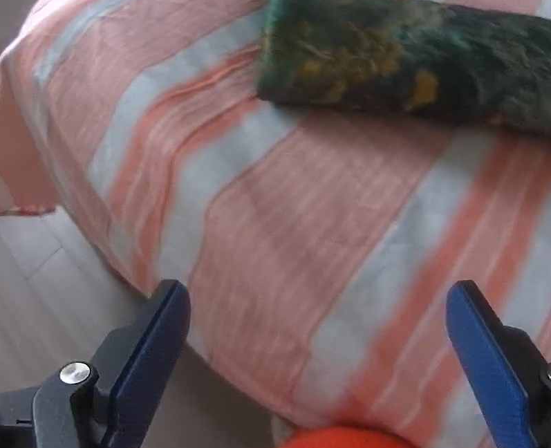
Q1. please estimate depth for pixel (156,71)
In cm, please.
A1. 28.7 centimetres.

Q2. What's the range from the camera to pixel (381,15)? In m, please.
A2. 0.304 metres.

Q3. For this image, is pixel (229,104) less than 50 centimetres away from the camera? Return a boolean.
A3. True

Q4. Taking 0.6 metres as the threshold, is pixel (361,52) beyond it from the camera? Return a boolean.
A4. False

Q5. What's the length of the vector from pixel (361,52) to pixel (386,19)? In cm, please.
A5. 5.8 centimetres.

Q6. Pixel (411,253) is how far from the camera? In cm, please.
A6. 23.0 centimetres.

